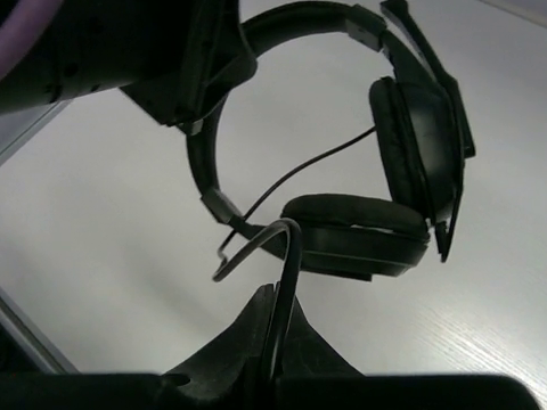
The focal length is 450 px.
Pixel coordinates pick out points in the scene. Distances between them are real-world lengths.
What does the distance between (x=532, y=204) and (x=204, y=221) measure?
1.219 feet

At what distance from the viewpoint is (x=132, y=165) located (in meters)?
0.594

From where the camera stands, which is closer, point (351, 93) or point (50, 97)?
point (50, 97)

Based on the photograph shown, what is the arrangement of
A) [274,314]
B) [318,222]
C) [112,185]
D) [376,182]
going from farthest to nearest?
1. [112,185]
2. [376,182]
3. [318,222]
4. [274,314]

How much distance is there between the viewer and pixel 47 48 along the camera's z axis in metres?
0.170

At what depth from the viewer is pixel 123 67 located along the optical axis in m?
0.201

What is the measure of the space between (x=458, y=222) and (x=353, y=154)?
147mm

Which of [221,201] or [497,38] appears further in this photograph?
[497,38]

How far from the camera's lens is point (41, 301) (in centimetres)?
52.6

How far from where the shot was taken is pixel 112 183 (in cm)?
58.7

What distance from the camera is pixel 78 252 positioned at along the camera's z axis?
0.548 metres

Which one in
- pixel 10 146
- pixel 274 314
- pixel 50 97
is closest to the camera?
pixel 274 314

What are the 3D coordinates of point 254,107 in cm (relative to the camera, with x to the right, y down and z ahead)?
(-2.4, -12.8, 60.6)

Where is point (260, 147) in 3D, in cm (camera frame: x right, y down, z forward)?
(-1.6, -7.2, 57.5)

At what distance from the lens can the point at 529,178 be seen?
497mm

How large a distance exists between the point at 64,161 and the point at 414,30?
19.74 inches

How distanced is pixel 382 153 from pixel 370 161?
0.901ft

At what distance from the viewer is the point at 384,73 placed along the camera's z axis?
0.598 metres

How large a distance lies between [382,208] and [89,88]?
0.154 metres

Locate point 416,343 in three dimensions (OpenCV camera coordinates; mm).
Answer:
(143, 138, 436)

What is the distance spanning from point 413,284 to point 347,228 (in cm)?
25.6

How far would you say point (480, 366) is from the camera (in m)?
0.416

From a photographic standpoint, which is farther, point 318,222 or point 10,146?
point 10,146
